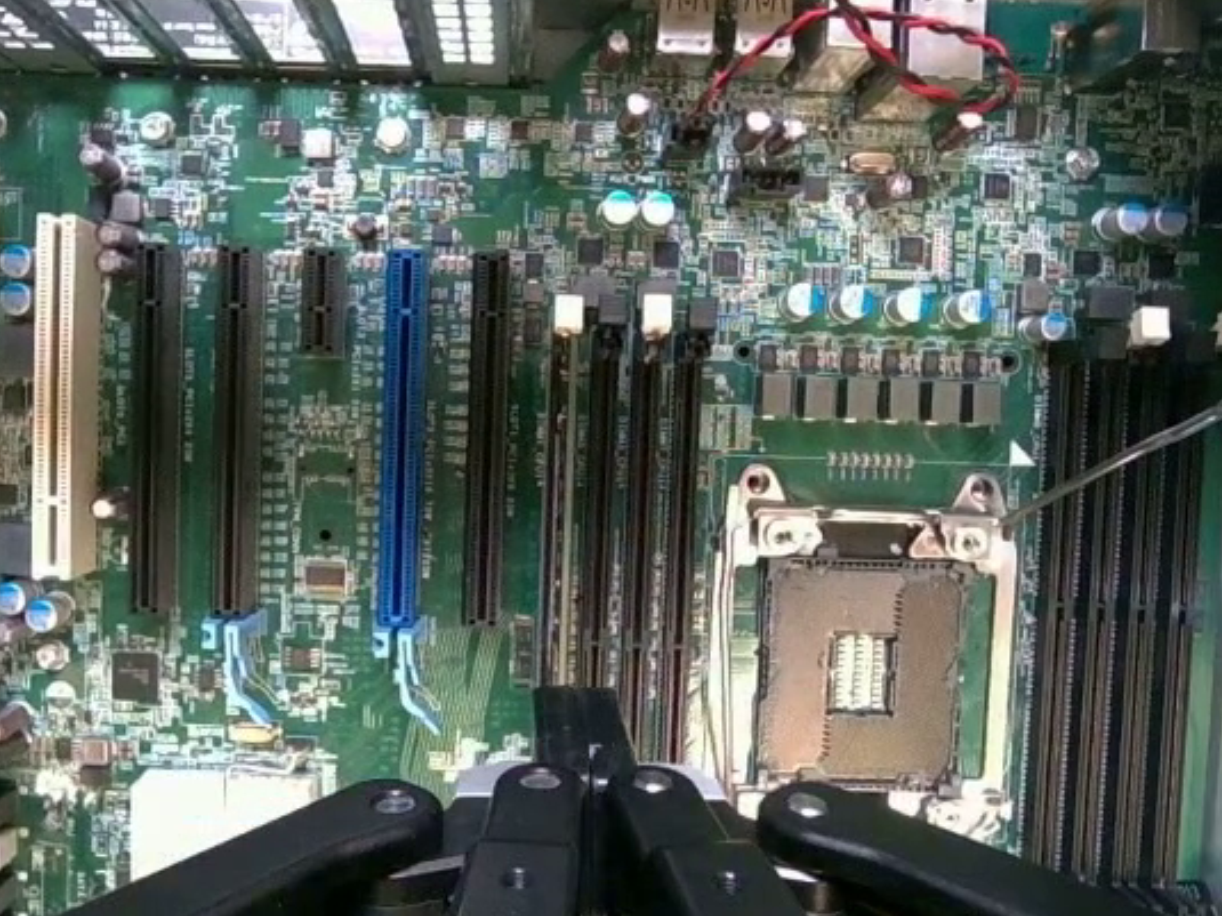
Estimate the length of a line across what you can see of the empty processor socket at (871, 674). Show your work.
Actual size ~ 4.8 cm
Edges: (765, 667), (956, 680)
Size in the image = sqrt((956 - 765)**2 + (680 - 667)**2) = 191 px
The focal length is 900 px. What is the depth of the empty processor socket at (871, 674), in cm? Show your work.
Depth = focal length * actual size / size in the image = 900 * 4.8 / 191 = 22.6 cm
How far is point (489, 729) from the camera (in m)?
0.227
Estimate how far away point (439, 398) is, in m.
0.224
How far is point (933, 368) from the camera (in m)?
0.221
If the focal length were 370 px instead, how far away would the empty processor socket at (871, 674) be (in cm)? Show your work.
Depth = focal length * actual size / size in the image = 370 * 4.8 / 191 = 9.3 cm
